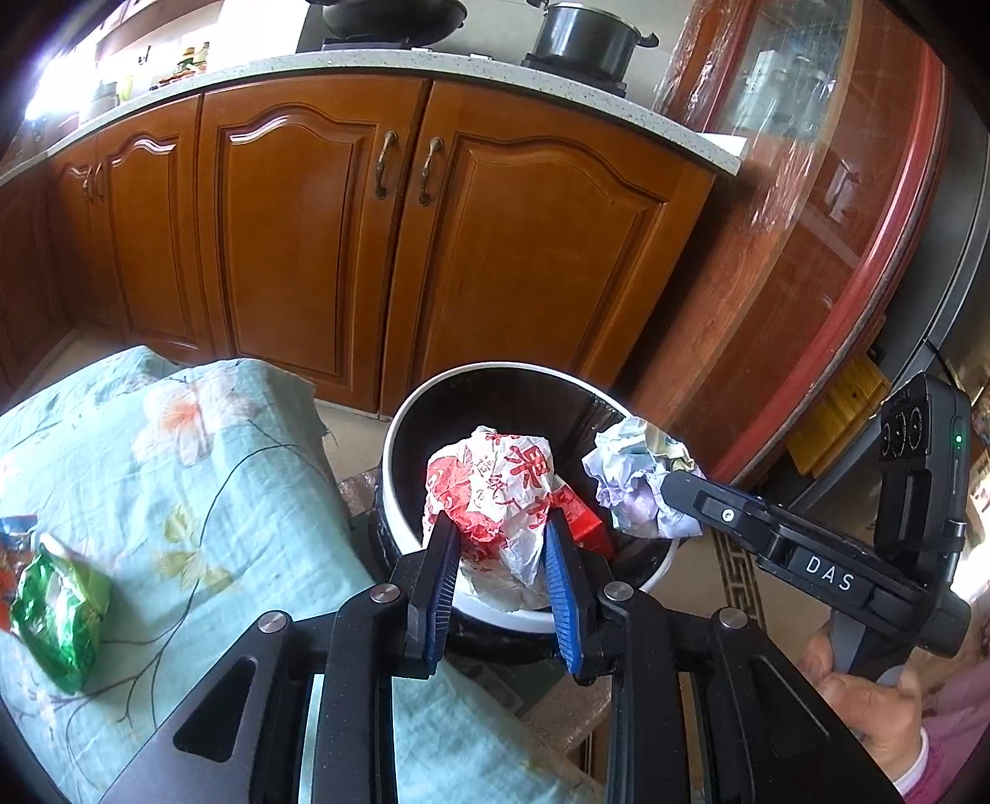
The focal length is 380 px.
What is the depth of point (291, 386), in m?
0.315
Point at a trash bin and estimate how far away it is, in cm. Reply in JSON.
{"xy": [510, 397], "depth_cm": 31.2}
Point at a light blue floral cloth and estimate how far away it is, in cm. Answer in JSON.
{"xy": [193, 484], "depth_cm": 17.8}
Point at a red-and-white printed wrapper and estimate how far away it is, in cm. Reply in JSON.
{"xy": [489, 481], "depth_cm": 12.2}
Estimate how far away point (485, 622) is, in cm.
17.1
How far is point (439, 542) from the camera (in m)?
0.104
